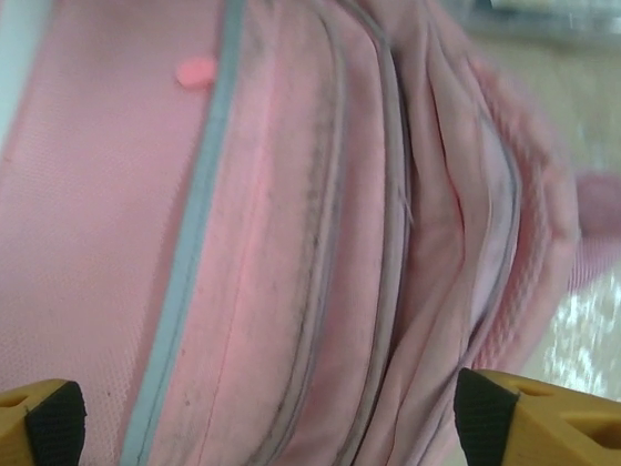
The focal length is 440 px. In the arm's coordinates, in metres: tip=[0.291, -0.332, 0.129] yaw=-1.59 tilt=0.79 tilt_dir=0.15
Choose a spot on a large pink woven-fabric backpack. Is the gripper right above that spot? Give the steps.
Large pink woven-fabric backpack: at (242, 203)
Where the gripper would land: (301, 391)
Gap right in the image ~ -0.021 m
Gap up in the image ~ 0.071 m
Image right, in the arm's axes = (cos(yaw), sin(yaw)) = (cos(-1.59), sin(-1.59)) = (-0.019, -1.000)
Image up, in the arm's axes = (-sin(yaw), cos(yaw)) = (1.000, -0.019)
Move = gap right * image right + gap up * image up = -0.021 * (-0.019, -1.000) + 0.071 * (1.000, -0.019) = (0.071, 0.020) m
Goal = tip + move = (0.291, -0.332) + (0.071, 0.020) = (0.362, -0.312) m
Length of the move = sqrt(0.071**2 + 0.020**2) = 0.074 m
Lined up (within 0.02 m)? 0.074 >= 0.02, so no
